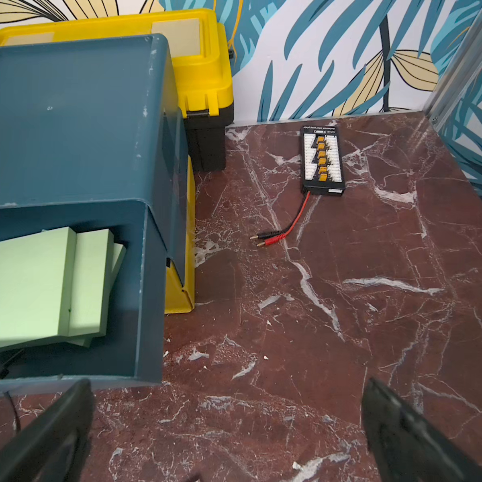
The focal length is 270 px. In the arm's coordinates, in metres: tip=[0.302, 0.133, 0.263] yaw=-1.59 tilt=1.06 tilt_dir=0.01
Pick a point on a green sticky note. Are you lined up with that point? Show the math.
Green sticky note: at (14, 302)
Going straight down, the gripper lands at: (239, 422)
Error right in the picture ≈ -0.151 m
Error up in the picture ≈ 0.058 m
Picture right, in the arm's axes = (cos(yaw), sin(yaw)) = (cos(-1.59), sin(-1.59)) = (-0.019, -1.000)
Picture up, in the arm's axes = (-sin(yaw), cos(yaw)) = (1.000, -0.019)
Move = error right × picture right + error up × picture up = -0.151 × (-0.019, -1.000) + 0.058 × (1.000, -0.019) = (0.061, 0.150) m
Target = tip + move = (0.302, 0.133) + (0.061, 0.150) = (0.363, 0.283) m
Distance to move = √(0.061² + 0.150²) = 0.162 m
Lined up (within 0.02 m)? 0.162 ≥ 0.02, so no
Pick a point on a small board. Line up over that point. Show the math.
Small board: at (322, 173)
Going straight down, the gripper lands at: (239, 422)
Error right in the picture ≈ 0.146 m
Error up in the picture ≈ 0.326 m
Picture right, in the arm's axes = (cos(yaw), sin(yaw)) = (cos(-1.59), sin(-1.59)) = (-0.019, -1.000)
Picture up, in the arm's axes = (-sin(yaw), cos(yaw)) = (1.000, -0.019)
Move = error right × picture right + error up × picture up = 0.146 × (-0.019, -1.000) + 0.326 × (1.000, -0.019) = (0.323, -0.152) m
Target = tip + move = (0.302, 0.133) + (0.323, -0.152) = (0.625, -0.019) m
Distance to move = √(0.323² + (-0.152)²) = 0.357 m
Lined up to begin with (within 0.02 m)? 0.357 ≥ 0.02, so no
